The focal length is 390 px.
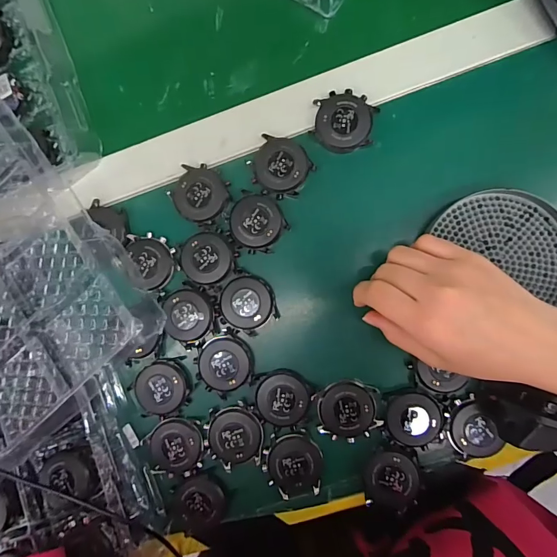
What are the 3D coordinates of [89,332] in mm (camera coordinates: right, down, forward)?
(-135, 38, 282)

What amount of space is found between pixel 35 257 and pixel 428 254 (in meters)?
0.29

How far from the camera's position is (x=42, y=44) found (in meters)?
0.34

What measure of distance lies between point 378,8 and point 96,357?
0.36 m

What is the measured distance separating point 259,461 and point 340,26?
14.48 inches

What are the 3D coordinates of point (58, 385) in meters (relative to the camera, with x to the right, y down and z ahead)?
(-0.157, 0.076, 0.282)

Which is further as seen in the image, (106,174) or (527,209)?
(106,174)

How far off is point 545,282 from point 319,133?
0.21m

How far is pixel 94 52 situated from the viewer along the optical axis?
34.4cm

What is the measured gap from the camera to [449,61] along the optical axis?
31.4 centimetres

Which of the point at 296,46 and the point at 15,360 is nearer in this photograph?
the point at 15,360

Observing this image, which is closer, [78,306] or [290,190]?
[78,306]

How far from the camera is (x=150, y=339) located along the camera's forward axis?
0.33 metres

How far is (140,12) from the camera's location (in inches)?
13.66

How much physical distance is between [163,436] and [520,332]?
0.27 metres

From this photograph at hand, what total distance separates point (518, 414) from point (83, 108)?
0.41 meters

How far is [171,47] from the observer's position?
1.135 feet

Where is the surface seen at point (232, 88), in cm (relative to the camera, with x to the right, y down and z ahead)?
(-4.0, -16.5, 34.3)

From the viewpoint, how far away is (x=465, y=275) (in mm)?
247

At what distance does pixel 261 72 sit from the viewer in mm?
340

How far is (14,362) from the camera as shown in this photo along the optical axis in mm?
291
